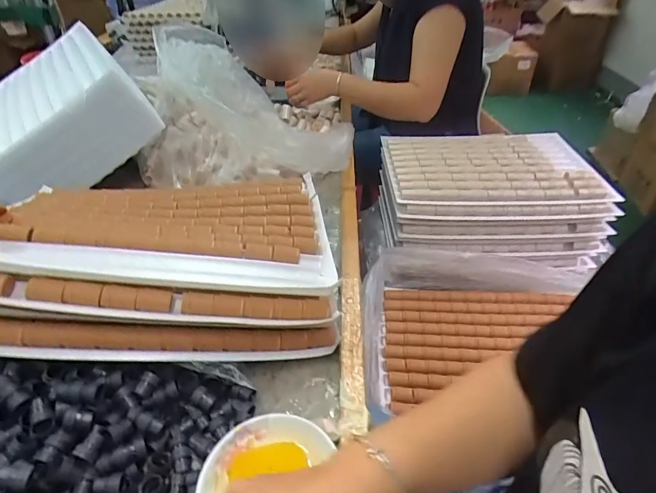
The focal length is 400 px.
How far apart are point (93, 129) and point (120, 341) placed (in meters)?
0.456

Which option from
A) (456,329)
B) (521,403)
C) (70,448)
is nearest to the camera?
(521,403)

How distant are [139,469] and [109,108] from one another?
58.5 centimetres

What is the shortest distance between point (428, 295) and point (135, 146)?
0.673 meters

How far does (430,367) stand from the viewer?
2.416 ft

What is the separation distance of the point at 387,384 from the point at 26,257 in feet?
1.868

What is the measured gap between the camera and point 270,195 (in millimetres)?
643

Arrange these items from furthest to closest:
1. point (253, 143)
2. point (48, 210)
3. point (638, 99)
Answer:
point (638, 99), point (253, 143), point (48, 210)

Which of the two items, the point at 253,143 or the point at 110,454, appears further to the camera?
the point at 253,143

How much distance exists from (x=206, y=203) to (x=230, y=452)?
14.13 inches

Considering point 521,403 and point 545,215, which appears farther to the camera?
point 545,215

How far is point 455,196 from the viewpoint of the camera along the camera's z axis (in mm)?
810

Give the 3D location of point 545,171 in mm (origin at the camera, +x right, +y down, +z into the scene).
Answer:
(472, -163, 873)

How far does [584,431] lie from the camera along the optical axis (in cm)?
22.8

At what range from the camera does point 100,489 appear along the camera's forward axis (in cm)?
36.7

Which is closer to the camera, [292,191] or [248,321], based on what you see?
[248,321]

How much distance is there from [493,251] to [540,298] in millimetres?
143

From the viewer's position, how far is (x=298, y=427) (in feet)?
1.376

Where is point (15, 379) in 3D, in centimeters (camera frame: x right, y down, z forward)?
(-32.1, 13.6, 41.3)

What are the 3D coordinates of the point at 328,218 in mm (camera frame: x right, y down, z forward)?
(2, -54, 770)

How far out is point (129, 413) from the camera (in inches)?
16.48

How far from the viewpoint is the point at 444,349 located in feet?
2.510

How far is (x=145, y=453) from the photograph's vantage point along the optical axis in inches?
15.94
